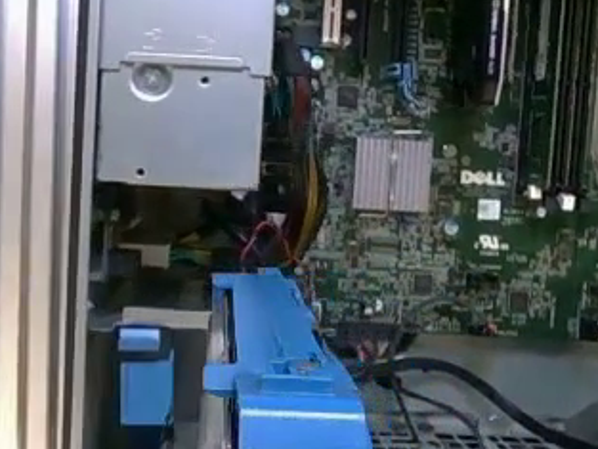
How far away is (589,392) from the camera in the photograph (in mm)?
493

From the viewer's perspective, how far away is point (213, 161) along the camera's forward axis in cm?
29.7

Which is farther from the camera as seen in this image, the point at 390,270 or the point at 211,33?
the point at 390,270

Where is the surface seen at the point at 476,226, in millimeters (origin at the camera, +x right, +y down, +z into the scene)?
(104, 1, 467)

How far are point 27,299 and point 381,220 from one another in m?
0.225

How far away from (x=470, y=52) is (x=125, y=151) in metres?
0.202

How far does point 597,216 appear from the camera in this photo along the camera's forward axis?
475 millimetres

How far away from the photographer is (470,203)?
1.527 feet

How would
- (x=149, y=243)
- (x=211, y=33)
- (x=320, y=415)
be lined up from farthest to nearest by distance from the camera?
(x=149, y=243), (x=211, y=33), (x=320, y=415)

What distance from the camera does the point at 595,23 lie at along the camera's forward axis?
18.28 inches

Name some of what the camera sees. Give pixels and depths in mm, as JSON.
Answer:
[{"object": "disk", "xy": [285, 404], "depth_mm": 112}]

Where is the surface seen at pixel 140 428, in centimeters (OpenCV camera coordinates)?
(-6.8, 8.7, 31.7)

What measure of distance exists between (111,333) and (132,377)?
0.020m

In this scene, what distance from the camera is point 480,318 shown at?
0.473 meters

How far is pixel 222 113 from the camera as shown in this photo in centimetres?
29.5

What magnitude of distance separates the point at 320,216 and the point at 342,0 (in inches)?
5.10

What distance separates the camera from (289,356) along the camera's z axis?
132 millimetres

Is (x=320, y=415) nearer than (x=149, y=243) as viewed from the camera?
Yes
